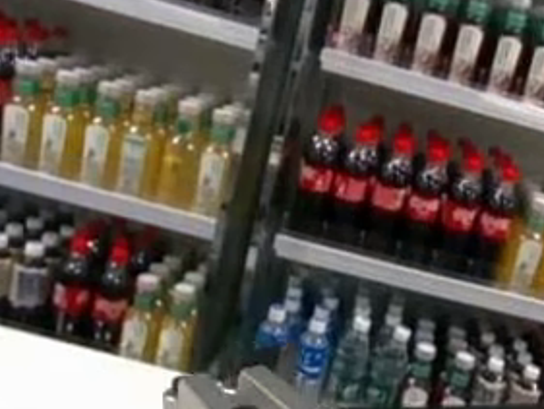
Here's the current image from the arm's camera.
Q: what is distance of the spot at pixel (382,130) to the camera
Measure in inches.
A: The z-distance from the camera to the spot at pixel (382,130) is 53.8 in.
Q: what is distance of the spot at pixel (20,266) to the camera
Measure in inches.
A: The z-distance from the camera to the spot at pixel (20,266) is 52.2 in.
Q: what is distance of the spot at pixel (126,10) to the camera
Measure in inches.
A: The z-distance from the camera to the spot at pixel (126,10) is 48.2 in.
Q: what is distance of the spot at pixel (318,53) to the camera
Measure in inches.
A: The z-distance from the camera to the spot at pixel (318,53) is 45.3 in.
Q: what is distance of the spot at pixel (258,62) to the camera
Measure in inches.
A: The z-distance from the camera to the spot at pixel (258,62) is 42.9 in.
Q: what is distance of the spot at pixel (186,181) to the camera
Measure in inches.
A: The z-distance from the camera to the spot at pixel (186,181) is 50.1 in.
